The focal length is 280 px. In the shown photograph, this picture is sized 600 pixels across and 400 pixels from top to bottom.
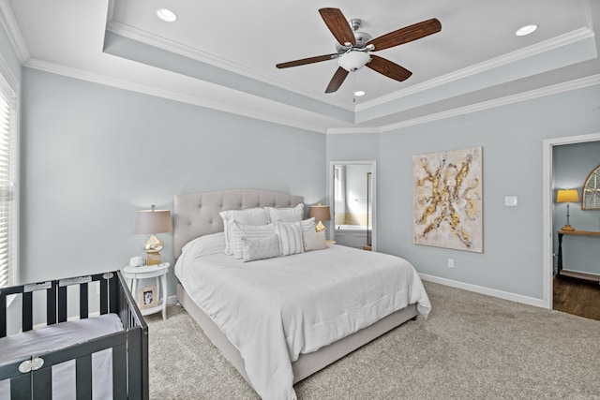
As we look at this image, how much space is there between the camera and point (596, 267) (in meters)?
4.36

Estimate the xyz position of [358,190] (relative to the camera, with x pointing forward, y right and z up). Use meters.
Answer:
(6.21, 1.28, 0.21)

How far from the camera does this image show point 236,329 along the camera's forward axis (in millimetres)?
1991

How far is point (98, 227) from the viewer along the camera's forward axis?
114 inches

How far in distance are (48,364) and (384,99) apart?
14.1 feet

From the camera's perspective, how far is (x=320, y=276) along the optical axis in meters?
2.33

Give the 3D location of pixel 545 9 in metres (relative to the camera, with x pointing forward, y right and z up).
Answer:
(2.22, 1.92, 1.49)

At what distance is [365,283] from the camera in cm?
239

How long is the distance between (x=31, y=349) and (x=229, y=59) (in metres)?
2.82

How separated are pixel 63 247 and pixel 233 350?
6.52ft

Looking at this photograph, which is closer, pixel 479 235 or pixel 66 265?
pixel 66 265

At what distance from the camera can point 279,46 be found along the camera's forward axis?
2.75 meters

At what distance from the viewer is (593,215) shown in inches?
173

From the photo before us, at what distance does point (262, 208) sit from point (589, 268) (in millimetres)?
5144

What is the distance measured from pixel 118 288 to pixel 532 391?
9.39 ft

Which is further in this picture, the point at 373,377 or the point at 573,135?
the point at 573,135

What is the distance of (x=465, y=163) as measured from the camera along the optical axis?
388 cm

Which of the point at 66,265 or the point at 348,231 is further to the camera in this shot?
the point at 348,231

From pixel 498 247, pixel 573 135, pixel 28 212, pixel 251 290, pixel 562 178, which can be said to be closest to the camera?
pixel 251 290

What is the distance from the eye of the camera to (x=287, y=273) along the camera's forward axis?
2.43 metres

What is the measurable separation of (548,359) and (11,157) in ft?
15.3

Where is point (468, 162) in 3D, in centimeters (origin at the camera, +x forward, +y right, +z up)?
(386, 229, 51)

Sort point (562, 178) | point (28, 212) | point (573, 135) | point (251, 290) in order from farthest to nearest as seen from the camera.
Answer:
1. point (562, 178)
2. point (573, 135)
3. point (28, 212)
4. point (251, 290)
